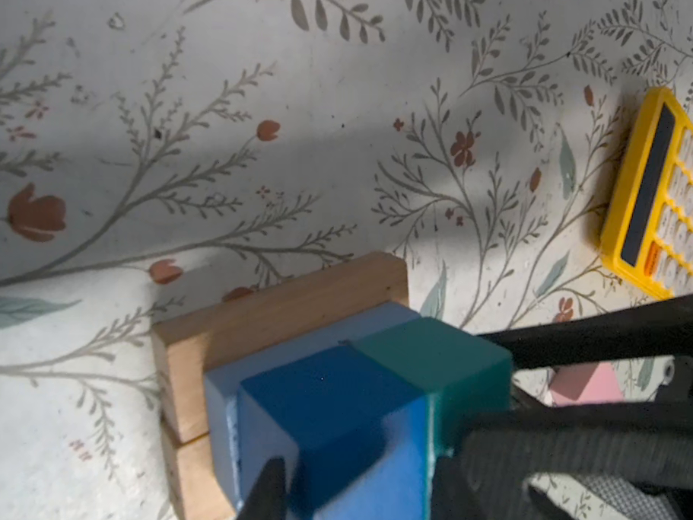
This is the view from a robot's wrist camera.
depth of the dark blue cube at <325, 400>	4.4 inches.
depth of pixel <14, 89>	4.2 inches.
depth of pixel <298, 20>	5.5 inches.
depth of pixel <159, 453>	5.7 inches.
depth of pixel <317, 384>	4.6 inches.
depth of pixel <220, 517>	5.6 inches.
